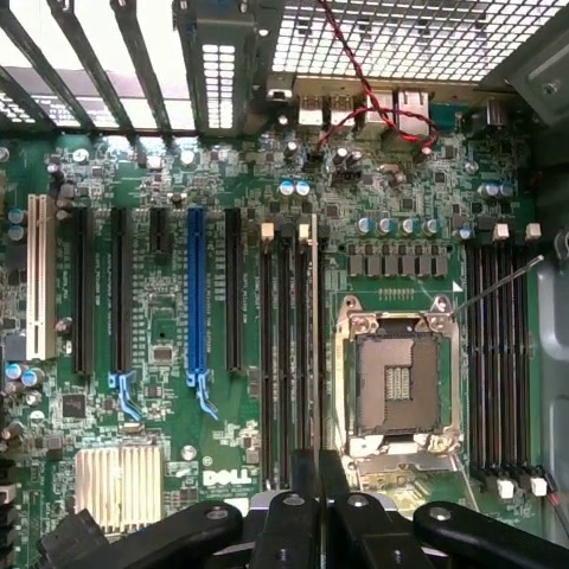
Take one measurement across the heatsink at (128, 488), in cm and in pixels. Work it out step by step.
Physical span ≈ 4.4 cm
Edge pixels: (76, 489), (161, 488)
Apparent span = √((161 − 76)² + (489 − 488)²) = 85 px
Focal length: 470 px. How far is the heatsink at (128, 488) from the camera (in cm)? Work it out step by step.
Distance from the camera = focal length × physical span / apparent span = 470 × 4.4 / 85 = 24.3 cm
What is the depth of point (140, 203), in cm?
26.2
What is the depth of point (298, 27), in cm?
19.7
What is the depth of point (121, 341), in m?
0.251
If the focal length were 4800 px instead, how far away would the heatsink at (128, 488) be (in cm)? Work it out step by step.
Distance from the camera = focal length × physical span / apparent span = 4800 × 4.4 / 85 = 248.5 cm
